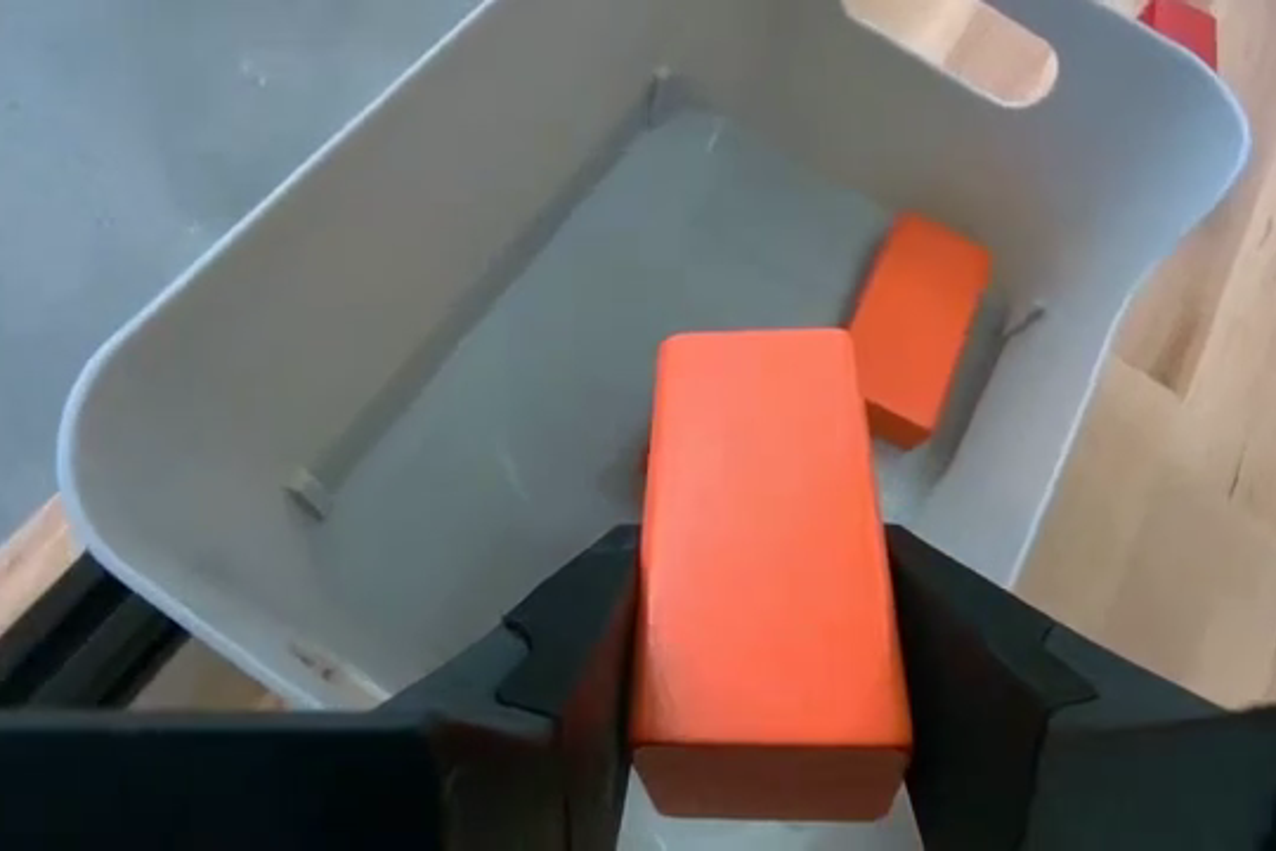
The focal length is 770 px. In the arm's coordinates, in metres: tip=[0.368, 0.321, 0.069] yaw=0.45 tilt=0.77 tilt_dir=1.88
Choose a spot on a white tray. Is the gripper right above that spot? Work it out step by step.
White tray: pixel (213, 377)
Spot straight below the gripper: (761, 566)
Gap right in the image ≈ -0.086 m
Gap up in the image ≈ 0.031 m
Image right, in the arm's axes = (cos(yaw), sin(yaw)) = (cos(0.45), sin(0.45)) = (0.900, 0.435)
Image up, in the arm's axes = (-sin(yaw), cos(yaw)) = (-0.435, 0.900)
Move = gap right × image right + gap up × image up = -0.086 × (0.900, 0.435) + 0.031 × (-0.435, 0.900) = (-0.091, -0.010) m
Goal = tip + move = (0.368, 0.321) + (-0.091, -0.010) = (0.277, 0.311) m
Length of the move = √((-0.091)² + (-0.010)²) = 0.092 m
Lined up (within 0.02 m)? 0.092 ≥ 0.02, so no
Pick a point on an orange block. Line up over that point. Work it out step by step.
Orange block: pixel (769, 556)
Spot straight below the gripper: (761, 566)
Gap right in the image ≈ -0.003 m
Gap up in the image ≈ -0.003 m
Image right, in the arm's axes = (cos(yaw), sin(yaw)) = (cos(0.45), sin(0.45)) = (0.900, 0.435)
Image up, in the arm's axes = (-sin(yaw), cos(yaw)) = (-0.435, 0.900)
Move = gap right × image right + gap up × image up = -0.003 × (0.900, 0.435) + (-0.003) × (-0.435, 0.900) = (-0.001, -0.004) m
Goal = tip + move = (0.368, 0.321) + (-0.001, -0.004) = (0.367, 0.317) m
Length of the move = √((-0.001)² + (-0.004)²) = 0.004 m
Lined up already (within 0.02 m)? 0.004 < 0.02, so yes
